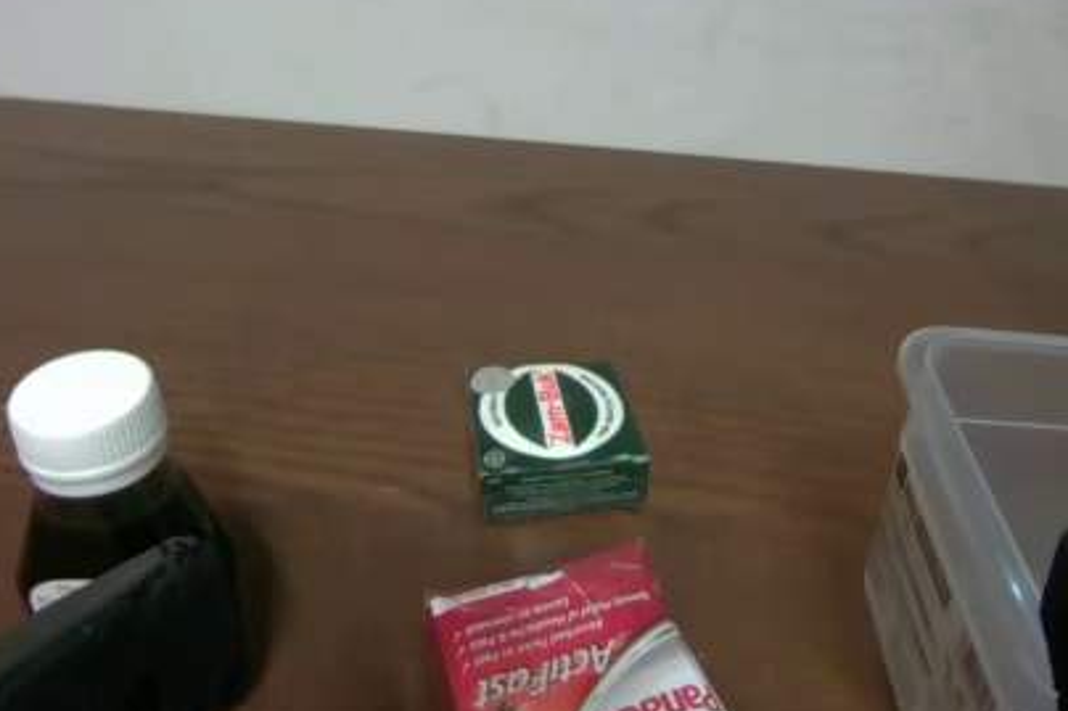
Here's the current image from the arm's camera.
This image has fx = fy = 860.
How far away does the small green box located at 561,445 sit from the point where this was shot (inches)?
12.6
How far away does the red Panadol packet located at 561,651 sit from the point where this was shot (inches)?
9.3
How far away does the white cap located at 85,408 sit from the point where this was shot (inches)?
7.5
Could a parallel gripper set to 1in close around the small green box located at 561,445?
No.
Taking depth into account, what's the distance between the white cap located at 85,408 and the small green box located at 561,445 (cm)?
16.5
